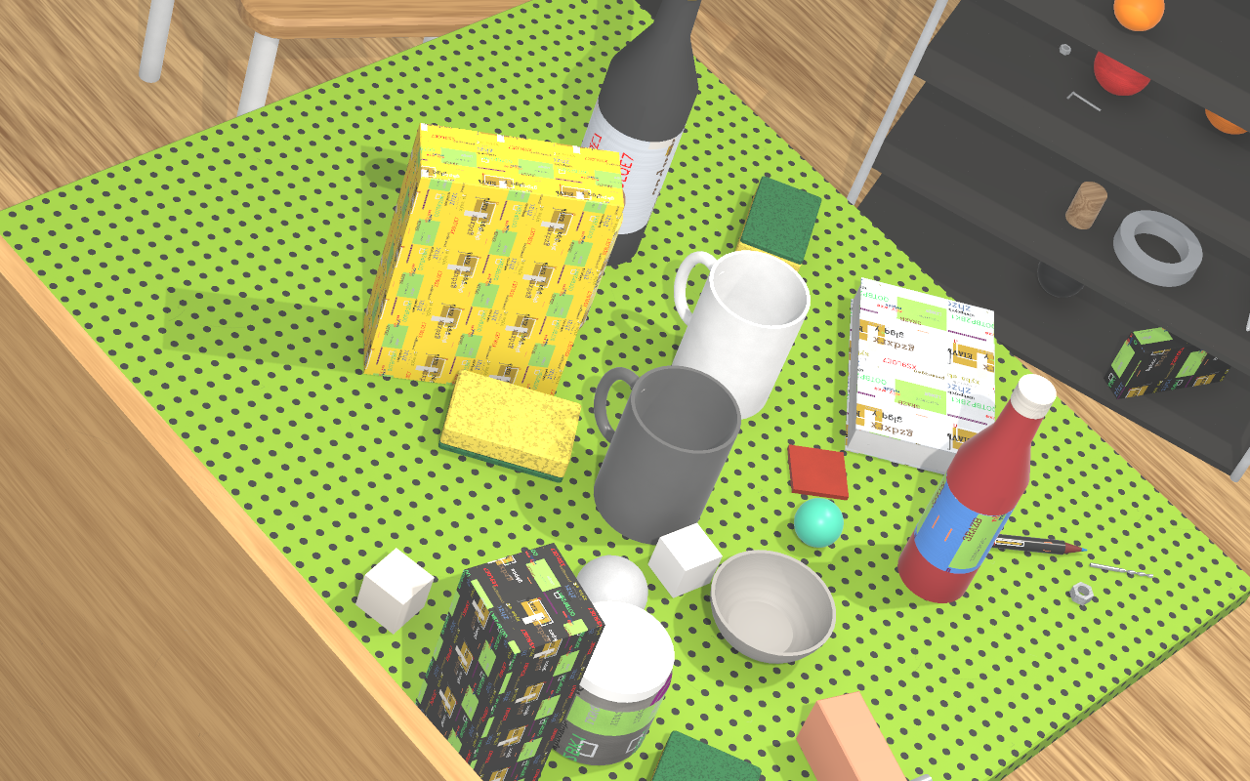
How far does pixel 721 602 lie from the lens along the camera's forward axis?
2109 millimetres

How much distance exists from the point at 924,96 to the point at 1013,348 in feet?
1.178

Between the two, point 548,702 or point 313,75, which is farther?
point 313,75

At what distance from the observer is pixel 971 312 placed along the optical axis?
2379 mm

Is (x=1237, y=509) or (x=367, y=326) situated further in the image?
(x=1237, y=509)

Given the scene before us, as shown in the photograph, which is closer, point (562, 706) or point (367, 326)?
point (562, 706)

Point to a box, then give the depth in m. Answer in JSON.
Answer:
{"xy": [490, 258], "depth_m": 2.094}

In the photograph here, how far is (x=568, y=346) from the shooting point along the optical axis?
85.66 inches

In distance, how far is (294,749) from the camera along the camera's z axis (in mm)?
1861

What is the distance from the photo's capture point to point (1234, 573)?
2295 mm

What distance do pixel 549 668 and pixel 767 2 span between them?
230.4 centimetres

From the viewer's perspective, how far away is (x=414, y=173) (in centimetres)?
205.7

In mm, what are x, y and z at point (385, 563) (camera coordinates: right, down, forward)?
(-178, 128, 2018)

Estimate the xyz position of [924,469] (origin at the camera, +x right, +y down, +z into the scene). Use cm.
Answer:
(25.0, 6.6, 227.9)

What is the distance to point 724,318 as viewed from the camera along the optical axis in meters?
2.182

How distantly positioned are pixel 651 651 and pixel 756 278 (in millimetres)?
416

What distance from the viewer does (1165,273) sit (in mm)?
3512

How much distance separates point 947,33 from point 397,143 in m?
1.294
